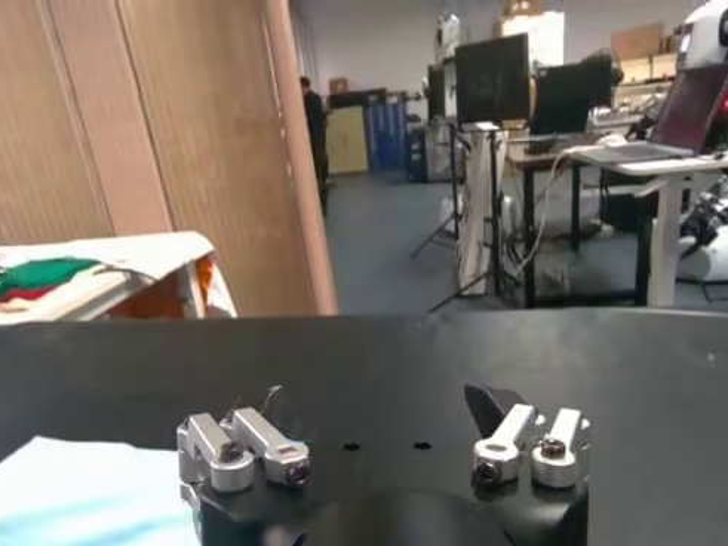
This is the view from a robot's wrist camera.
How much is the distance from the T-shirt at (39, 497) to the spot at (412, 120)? 644 centimetres.
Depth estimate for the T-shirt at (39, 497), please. 35 centimetres.
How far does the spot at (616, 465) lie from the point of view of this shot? 34 centimetres.
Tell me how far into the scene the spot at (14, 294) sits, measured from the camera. 82 centimetres.
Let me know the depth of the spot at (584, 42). 611 centimetres.
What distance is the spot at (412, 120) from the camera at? 636 centimetres.
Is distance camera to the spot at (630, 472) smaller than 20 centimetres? Nope.
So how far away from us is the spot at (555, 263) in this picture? 305 centimetres.
